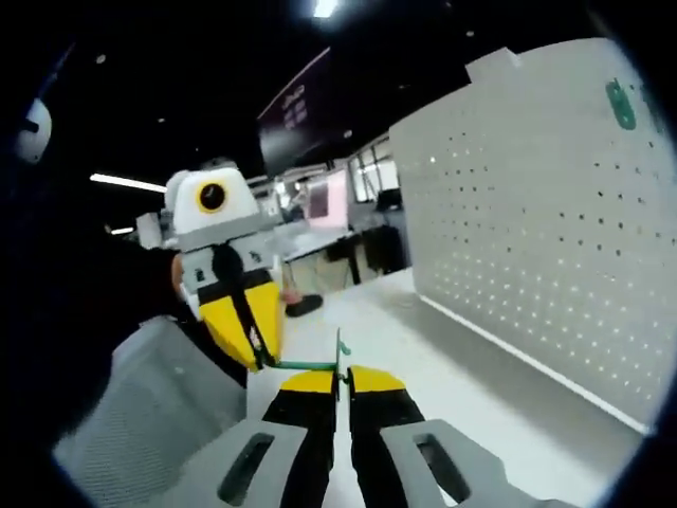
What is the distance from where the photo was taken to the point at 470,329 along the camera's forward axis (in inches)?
12.79

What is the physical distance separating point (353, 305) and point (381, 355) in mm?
193

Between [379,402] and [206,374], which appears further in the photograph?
[206,374]

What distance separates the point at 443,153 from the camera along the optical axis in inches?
11.21

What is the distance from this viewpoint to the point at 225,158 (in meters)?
3.682

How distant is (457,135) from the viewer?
0.245 m

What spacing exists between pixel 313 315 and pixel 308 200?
659mm

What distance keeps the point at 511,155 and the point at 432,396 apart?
0.998 feet

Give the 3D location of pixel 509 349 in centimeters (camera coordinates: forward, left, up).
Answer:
(24.5, -24.6, -13.0)

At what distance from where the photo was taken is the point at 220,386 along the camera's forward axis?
25.5 centimetres

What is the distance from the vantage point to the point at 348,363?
326 millimetres

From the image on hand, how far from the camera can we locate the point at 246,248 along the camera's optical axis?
16.9 centimetres

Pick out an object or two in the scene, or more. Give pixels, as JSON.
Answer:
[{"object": "thin green wire hook", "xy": [312, 365]}]

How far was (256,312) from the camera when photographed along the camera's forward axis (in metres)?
0.107

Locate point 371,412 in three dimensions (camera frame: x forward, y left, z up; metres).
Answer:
(0.068, -0.011, -0.055)

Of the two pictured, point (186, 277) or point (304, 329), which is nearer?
point (186, 277)

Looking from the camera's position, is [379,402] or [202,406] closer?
[379,402]

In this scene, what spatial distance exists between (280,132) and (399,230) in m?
1.928
